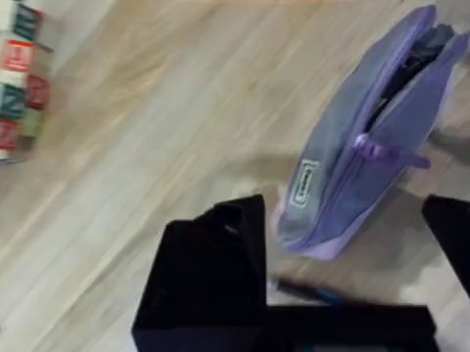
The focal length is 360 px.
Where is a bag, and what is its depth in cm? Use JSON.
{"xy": [374, 126], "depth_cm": 24.6}
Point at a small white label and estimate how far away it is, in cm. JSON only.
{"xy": [300, 195], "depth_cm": 29.0}
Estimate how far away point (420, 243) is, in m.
0.332
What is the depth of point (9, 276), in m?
0.390
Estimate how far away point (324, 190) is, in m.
0.258
